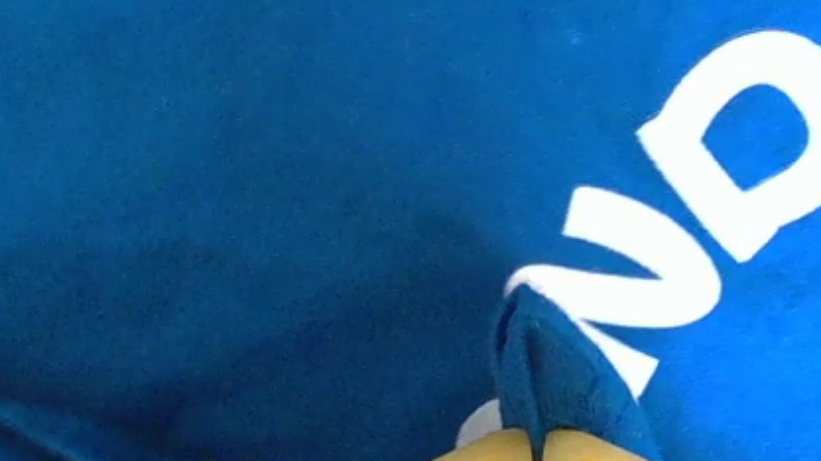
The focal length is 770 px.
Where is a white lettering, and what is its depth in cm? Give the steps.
Location: (784, 60)
Endpoints: (705, 60), (816, 208)
Apparent size = √((816 − 705)² + (208 − 60)²) = 185 px
Real size ≈ 2.7 cm
Distance from the camera = focal length × real size / apparent size = 770 × 2.7 / 185 = 11.2 cm
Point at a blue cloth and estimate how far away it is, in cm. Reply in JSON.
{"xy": [282, 14], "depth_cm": 11.2}
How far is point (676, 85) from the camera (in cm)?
10.9
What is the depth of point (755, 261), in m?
0.112
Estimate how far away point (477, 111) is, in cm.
11.2
